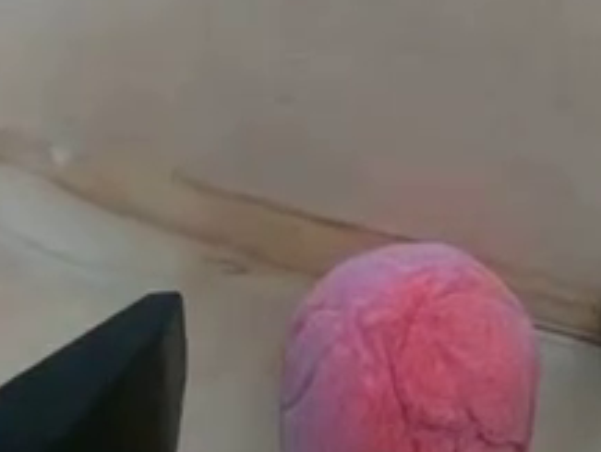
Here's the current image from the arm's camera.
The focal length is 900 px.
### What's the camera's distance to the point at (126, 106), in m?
Maybe 0.100 m.

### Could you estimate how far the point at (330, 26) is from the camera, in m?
Around 0.092 m.

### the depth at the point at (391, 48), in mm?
That's 92 mm.

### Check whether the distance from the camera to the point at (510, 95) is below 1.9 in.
no

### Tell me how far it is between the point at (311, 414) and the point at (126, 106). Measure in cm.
My estimate is 3.9 cm.

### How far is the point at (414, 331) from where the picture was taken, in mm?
Somewhere near 90 mm.

